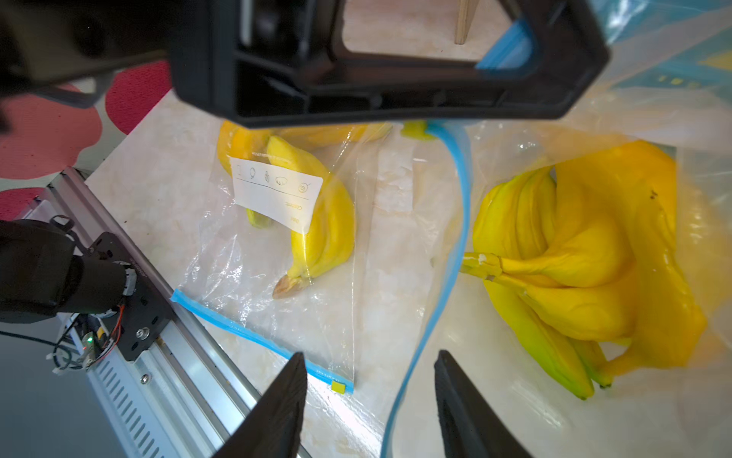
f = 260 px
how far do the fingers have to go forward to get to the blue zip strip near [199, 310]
Approximately 0.18 metres
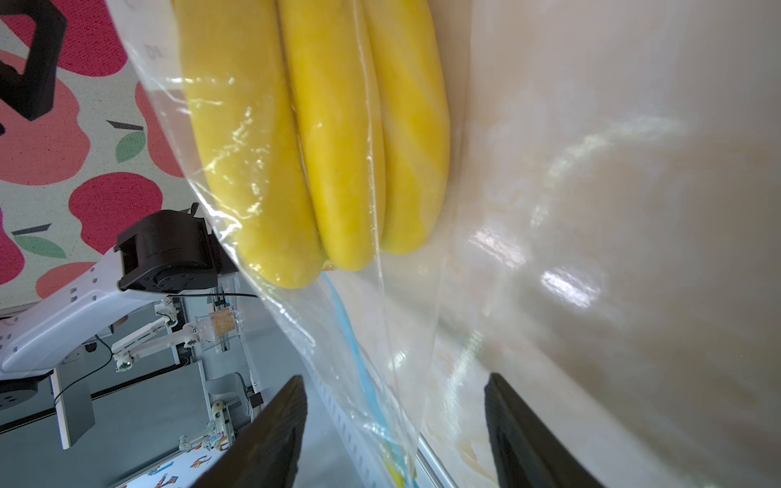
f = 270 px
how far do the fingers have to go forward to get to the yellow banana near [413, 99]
Approximately 0.05 metres
